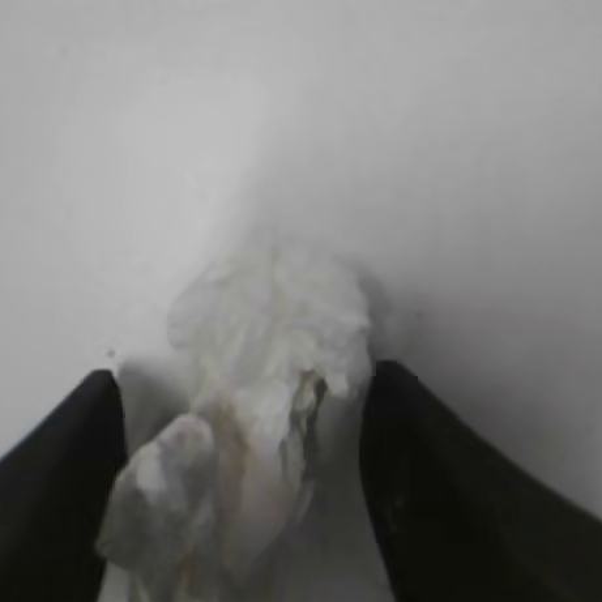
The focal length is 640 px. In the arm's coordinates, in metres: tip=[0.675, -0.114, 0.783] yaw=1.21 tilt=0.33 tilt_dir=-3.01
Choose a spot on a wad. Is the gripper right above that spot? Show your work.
Wad: at (269, 328)
Spot straight below the gripper: (247, 424)
Offset right in the image ≈ 0.005 m
Offset up in the image ≈ 0.020 m
Image right, in the arm's axes = (cos(yaw), sin(yaw)) = (cos(1.21), sin(1.21)) = (0.353, 0.936)
Image up, in the arm's axes = (-sin(yaw), cos(yaw)) = (-0.936, 0.353)
Move = offset right * image right + offset up * image up = 0.005 * (0.353, 0.936) + 0.020 * (-0.936, 0.353) = (-0.017, 0.012) m
Goal = tip + move = (0.675, -0.114) + (-0.017, 0.012) = (0.658, -0.102) m
Distance to move = sqrt((-0.017)^2 + 0.012^2) = 0.021 m
Lined up (within 0.02 m)? 0.021 >= 0.02, so no
